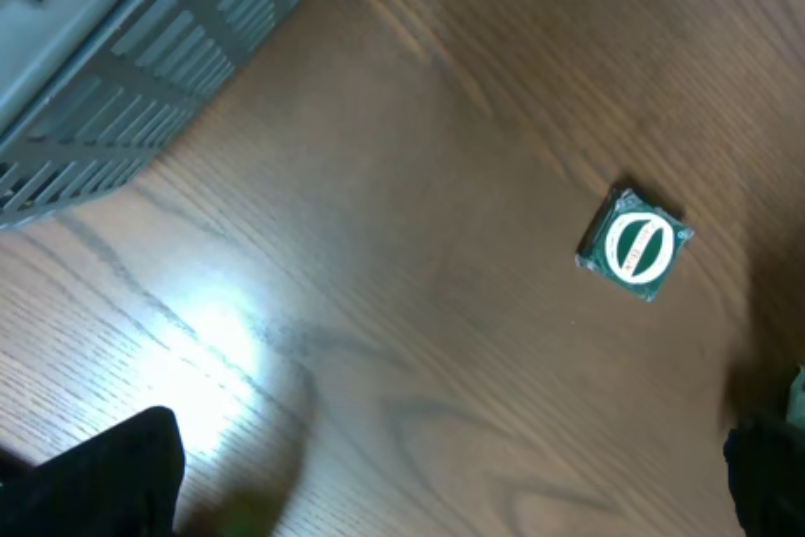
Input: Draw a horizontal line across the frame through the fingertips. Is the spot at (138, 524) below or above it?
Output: Below
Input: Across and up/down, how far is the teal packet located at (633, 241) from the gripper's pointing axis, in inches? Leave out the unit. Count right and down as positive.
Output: (+5.3, +4.3)
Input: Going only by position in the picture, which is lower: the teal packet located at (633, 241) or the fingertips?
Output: The fingertips
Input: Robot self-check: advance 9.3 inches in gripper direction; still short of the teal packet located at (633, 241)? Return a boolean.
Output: True
